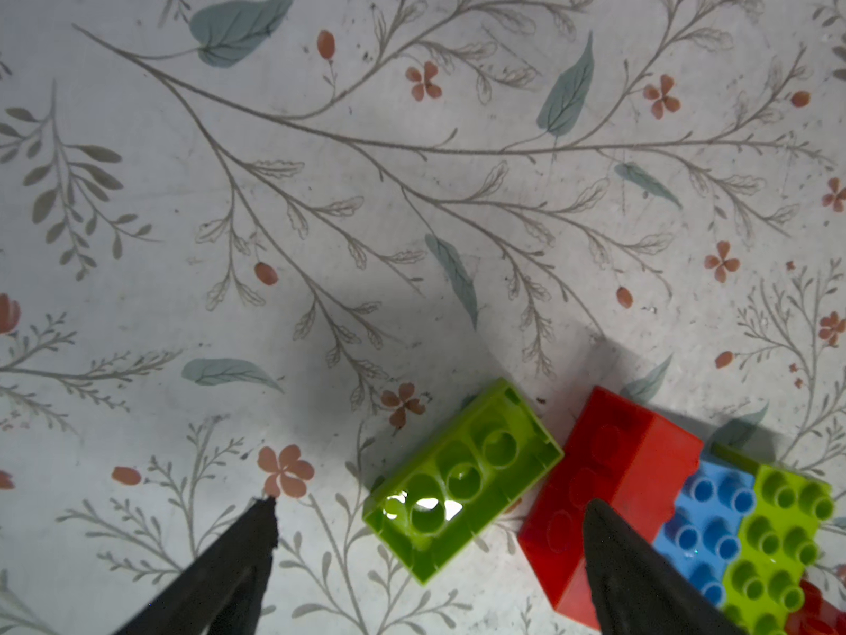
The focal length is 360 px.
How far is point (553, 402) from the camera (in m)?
0.134
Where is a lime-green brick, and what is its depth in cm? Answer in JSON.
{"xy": [496, 451], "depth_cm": 12.1}
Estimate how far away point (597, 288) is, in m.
0.132
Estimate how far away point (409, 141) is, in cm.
12.0
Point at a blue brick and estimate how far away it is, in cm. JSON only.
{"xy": [697, 541], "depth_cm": 11.8}
